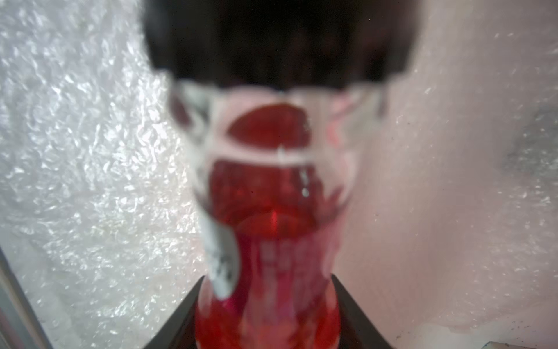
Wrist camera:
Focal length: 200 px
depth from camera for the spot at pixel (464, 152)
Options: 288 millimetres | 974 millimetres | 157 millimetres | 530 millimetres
157 millimetres

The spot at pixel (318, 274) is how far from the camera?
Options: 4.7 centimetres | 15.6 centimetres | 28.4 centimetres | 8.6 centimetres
8.6 centimetres

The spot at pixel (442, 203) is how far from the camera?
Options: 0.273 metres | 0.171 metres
0.171 metres

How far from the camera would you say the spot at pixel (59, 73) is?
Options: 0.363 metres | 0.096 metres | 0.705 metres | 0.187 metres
0.096 metres

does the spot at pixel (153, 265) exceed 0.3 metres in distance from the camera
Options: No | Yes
No

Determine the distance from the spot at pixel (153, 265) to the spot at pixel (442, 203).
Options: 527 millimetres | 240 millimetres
240 millimetres

